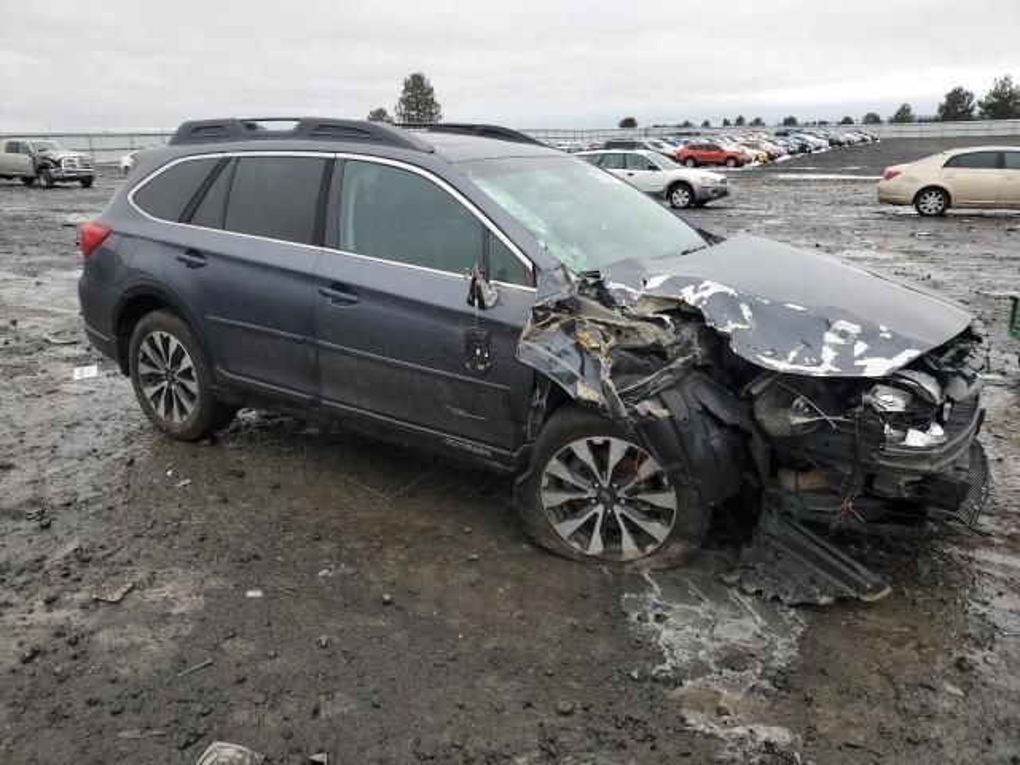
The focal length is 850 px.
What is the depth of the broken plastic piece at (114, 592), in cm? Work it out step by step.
Edges: (94, 599), (135, 583)
Physical size ≈ 18.9 cm
Size in the image = √((135 - 94)² + (599 - 583)²) = 44 px
Depth = focal length · physical size / size in the image = 850 · 18.9 / 44 = 365.1 cm
